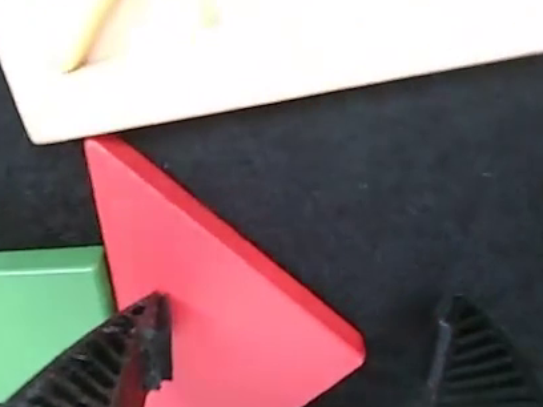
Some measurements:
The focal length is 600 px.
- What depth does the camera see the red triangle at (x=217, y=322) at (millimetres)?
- 121 mm from the camera.
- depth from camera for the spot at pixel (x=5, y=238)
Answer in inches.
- Looks like 4.6 in.
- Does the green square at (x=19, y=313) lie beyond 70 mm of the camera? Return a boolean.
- True
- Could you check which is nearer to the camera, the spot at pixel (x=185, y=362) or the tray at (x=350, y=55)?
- The tray at (x=350, y=55) sits closer.
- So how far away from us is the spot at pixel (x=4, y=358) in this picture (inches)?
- That's 4.8 in.
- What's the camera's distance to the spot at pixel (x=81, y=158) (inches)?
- Maybe 4.4 in.
